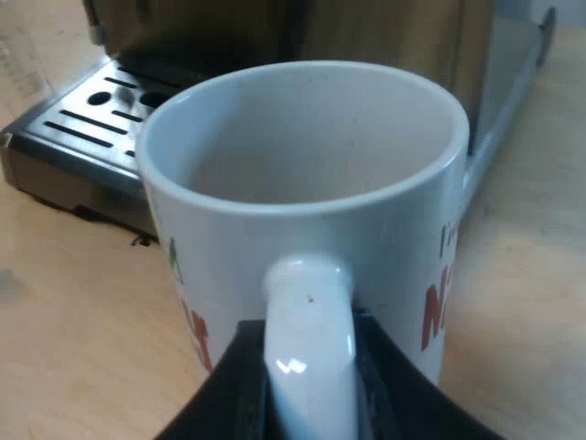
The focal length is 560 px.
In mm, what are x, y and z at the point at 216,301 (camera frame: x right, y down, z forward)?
(-19, 16, 129)

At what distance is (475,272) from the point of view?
1.197 ft

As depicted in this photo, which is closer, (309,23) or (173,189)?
(173,189)

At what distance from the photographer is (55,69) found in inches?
22.56

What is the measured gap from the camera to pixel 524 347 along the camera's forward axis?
326 mm

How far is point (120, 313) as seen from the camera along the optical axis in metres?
0.363

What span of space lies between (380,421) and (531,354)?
0.280 meters

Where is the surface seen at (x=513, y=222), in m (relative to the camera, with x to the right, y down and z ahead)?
(0.148, -0.005, 0.392)

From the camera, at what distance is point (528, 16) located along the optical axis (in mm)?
386

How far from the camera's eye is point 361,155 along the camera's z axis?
0.178 metres

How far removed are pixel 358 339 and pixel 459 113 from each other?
77 mm

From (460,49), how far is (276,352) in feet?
0.886

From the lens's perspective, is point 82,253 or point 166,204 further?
point 82,253

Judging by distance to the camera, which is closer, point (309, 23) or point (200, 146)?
point (200, 146)

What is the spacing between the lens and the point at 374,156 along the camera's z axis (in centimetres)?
17.5

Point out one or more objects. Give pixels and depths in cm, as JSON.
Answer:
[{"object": "desk", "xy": [74, 312], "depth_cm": 36.6}, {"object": "mug", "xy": [301, 184], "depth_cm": 18.3}]

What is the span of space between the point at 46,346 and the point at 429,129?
0.292 metres

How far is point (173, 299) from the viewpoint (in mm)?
367
